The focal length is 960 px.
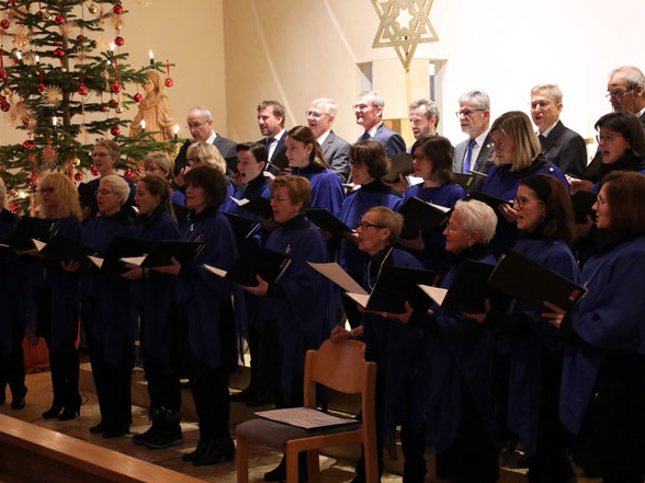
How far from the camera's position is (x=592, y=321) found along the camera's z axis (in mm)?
3428

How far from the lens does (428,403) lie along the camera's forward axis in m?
4.04

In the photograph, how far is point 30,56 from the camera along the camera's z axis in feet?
25.6

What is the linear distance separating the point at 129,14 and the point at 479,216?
8.22 metres

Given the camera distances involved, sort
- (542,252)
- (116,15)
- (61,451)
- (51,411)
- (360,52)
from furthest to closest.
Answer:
(360,52) → (116,15) → (51,411) → (542,252) → (61,451)

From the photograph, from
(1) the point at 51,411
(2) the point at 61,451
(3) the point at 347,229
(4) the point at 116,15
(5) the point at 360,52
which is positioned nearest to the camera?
(2) the point at 61,451

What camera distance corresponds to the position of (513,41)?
28.5 feet

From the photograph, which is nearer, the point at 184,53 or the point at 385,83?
the point at 385,83

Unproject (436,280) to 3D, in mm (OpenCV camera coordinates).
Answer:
(466, 162, 3929)

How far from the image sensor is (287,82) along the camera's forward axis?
36.1ft

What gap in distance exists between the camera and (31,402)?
6.87 m

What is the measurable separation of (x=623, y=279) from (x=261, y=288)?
1.87 m

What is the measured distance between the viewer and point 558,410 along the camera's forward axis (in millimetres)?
3830

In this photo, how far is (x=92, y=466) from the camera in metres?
2.86

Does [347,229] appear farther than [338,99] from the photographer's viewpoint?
No

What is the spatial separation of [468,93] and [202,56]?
6390 millimetres

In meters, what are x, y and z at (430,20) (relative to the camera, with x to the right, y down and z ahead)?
(1.05, -2.16, 9.32)

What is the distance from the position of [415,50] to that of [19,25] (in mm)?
3555

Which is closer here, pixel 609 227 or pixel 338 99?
pixel 609 227

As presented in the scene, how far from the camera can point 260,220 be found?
18.4 feet

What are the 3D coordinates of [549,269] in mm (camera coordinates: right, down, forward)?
(793, 100, 3356)

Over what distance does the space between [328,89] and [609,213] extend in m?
7.29

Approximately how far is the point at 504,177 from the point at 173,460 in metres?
2.32
